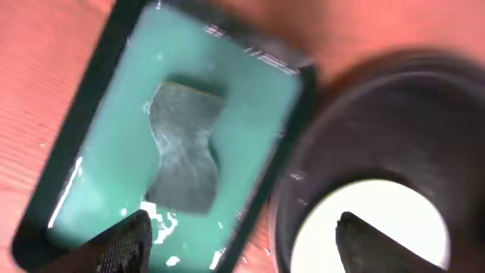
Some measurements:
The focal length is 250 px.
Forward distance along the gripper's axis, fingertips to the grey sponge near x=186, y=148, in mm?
About 130 millimeters
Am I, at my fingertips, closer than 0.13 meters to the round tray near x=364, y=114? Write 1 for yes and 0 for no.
0
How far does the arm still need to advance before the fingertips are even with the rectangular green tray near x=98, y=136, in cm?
About 13.9 centimeters
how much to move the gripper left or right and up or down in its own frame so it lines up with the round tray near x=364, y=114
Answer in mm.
Right by 136 millimeters, down by 27 millimeters
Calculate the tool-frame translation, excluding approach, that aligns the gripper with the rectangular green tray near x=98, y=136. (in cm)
Left by 13.9 centimeters, down by 3.1 centimeters
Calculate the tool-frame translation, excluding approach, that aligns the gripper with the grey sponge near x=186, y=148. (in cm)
Left by 5.3 centimeters, down by 3.8 centimeters
